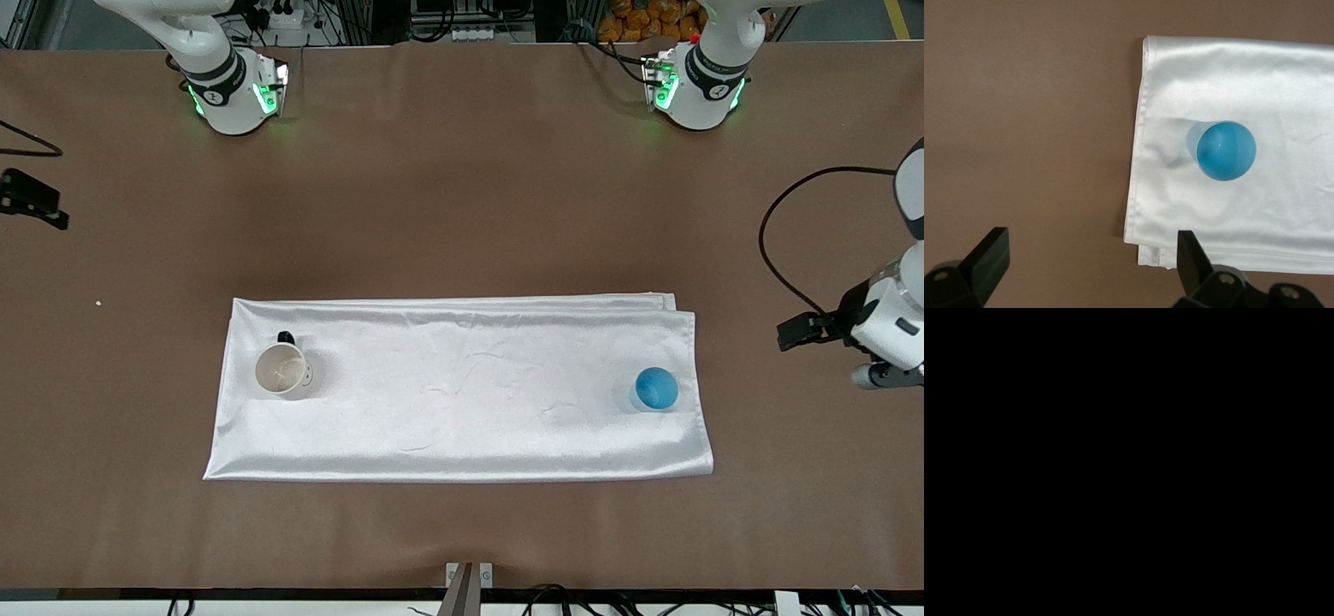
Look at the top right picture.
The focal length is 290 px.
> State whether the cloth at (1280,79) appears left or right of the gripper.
right
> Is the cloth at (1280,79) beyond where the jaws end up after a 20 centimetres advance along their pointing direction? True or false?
true
